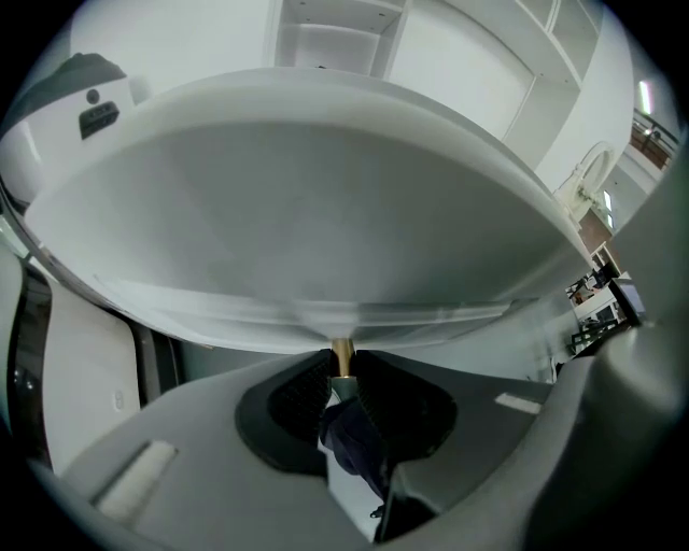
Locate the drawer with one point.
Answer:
(323, 216)

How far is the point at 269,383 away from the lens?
0.168 ft

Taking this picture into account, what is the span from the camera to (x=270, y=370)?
2.37 inches

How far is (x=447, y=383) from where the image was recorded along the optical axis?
0.047 meters

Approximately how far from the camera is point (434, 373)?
0.054 m
